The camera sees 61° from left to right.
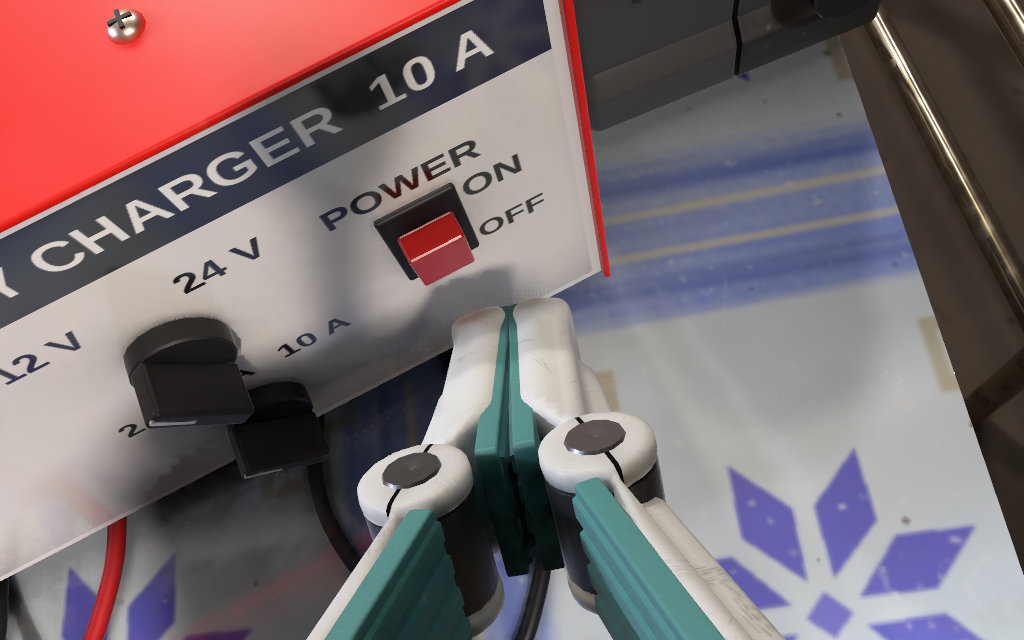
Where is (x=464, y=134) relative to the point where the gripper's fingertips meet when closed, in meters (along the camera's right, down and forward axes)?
(-0.012, -0.052, 0.008)

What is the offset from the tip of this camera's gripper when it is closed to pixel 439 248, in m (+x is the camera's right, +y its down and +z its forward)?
(-0.018, -0.029, 0.021)

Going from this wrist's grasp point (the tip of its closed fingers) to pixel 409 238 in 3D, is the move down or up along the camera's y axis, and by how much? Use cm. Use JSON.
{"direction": "up", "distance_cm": 3.2}

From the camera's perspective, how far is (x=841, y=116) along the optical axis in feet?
0.945

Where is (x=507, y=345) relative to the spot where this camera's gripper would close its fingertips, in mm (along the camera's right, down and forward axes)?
(-3, -9, -9)

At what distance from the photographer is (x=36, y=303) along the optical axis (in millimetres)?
165

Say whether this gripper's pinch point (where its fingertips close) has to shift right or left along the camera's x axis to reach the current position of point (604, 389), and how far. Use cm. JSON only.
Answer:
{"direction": "right", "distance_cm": 2.7}

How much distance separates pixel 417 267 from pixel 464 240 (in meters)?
0.012

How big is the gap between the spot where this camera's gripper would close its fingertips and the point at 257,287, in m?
0.066

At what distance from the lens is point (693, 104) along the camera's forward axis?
29.9cm

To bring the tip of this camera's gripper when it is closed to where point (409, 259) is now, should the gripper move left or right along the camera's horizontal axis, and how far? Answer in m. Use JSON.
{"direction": "left", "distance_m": 0.025}

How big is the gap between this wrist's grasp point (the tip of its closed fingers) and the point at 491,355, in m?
0.017

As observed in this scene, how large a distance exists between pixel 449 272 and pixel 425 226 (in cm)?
2.1

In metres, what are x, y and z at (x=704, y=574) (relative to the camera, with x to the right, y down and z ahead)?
(0.023, 0.030, 0.103)

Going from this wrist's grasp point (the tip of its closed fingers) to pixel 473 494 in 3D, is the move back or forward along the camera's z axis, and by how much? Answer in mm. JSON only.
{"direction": "back", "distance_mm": 46}

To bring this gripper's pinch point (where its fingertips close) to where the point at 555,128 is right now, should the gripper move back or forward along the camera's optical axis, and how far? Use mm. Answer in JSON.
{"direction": "forward", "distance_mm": 21}

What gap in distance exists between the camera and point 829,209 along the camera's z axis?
0.276 m

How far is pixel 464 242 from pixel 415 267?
1.3cm

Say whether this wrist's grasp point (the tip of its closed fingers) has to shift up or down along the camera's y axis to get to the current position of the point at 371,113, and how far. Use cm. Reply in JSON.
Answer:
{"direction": "up", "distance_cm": 5.2}

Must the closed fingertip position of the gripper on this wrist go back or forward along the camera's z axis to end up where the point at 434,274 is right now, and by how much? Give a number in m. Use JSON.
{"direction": "forward", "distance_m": 0.036}
